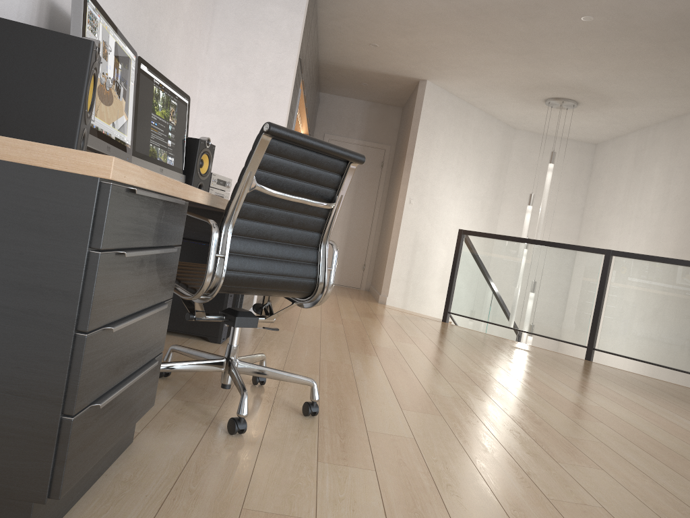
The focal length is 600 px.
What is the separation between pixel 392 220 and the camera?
737 centimetres

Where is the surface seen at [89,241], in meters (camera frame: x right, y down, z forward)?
(-0.46, -0.03, 1.07)

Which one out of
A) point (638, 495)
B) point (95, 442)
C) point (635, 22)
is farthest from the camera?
point (635, 22)

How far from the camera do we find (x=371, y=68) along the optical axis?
6980 millimetres

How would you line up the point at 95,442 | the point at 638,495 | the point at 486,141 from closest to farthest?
the point at 95,442
the point at 638,495
the point at 486,141

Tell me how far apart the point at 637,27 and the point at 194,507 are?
4810 mm

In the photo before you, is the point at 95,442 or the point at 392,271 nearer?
the point at 95,442

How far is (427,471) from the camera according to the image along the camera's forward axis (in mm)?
1890

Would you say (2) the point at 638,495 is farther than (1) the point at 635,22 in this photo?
No

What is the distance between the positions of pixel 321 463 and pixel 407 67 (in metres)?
5.68

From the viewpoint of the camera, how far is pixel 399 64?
21.8 ft

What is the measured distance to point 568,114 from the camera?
294 inches

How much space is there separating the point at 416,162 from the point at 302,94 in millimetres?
2257

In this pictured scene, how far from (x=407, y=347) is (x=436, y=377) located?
89 centimetres

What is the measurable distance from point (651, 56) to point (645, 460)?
400cm

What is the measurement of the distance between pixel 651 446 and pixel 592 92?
4.73 m

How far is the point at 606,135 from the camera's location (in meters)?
8.12

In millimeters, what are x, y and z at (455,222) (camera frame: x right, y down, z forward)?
(1464, -479, 7938)

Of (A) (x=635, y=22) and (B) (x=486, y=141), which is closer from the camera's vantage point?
(A) (x=635, y=22)

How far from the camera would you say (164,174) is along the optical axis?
2.89m

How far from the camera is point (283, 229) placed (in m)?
2.11

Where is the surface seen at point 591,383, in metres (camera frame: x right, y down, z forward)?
(1.70, 0.86, 4.12)

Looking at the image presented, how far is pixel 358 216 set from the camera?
8671 millimetres
